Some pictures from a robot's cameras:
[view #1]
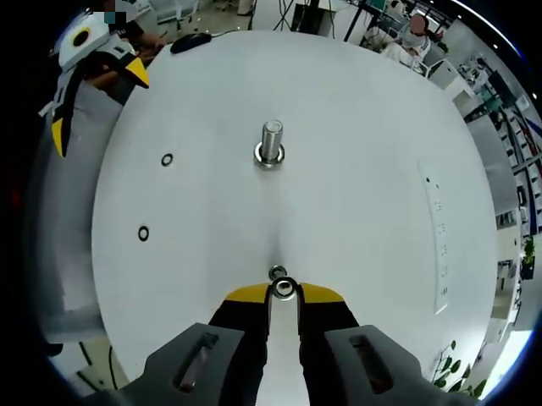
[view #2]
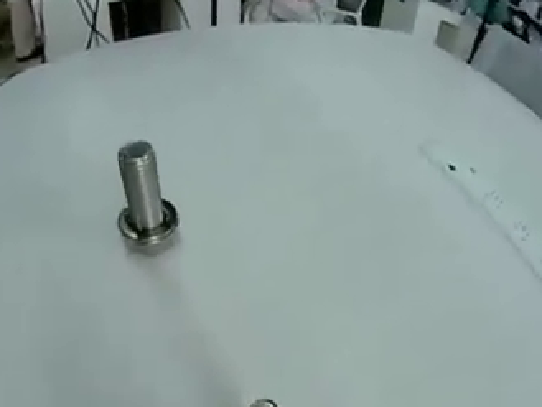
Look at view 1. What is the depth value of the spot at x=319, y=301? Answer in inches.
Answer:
3.2 inches.
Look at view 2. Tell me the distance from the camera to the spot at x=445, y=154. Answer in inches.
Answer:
13.6 inches.
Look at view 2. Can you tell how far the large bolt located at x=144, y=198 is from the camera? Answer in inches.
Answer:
6.9 inches.
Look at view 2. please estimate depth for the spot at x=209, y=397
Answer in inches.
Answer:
5.5 inches.
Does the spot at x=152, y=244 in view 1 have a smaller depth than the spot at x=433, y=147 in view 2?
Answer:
Yep.
